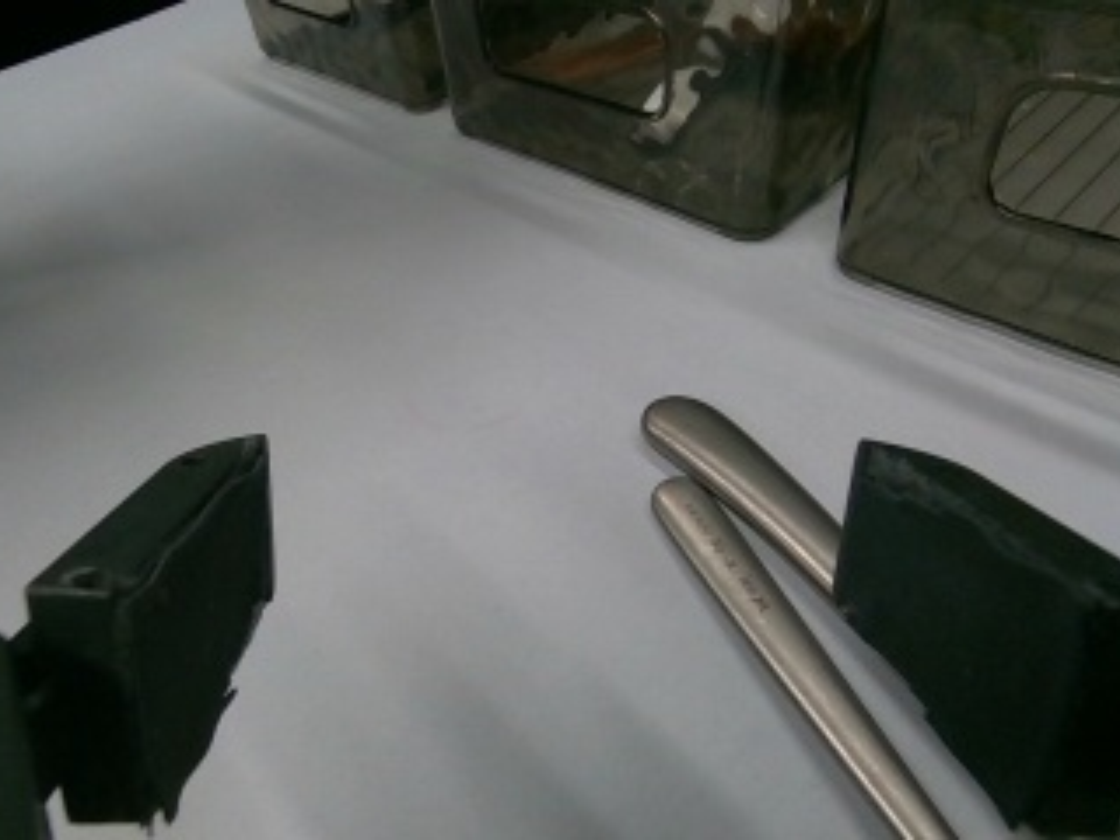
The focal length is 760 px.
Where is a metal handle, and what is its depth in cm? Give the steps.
Position in the image: (698, 439)
Opposite edges: (732, 509), (771, 464)
Size in the image = √((771 − 732)² + (509 − 464)²) = 60 px
Real size ≈ 1.3 cm
Depth = focal length × real size / size in the image = 760 × 1.3 / 60 = 16.5 cm
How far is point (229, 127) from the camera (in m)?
0.363
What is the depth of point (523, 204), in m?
0.266
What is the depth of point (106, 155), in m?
0.364
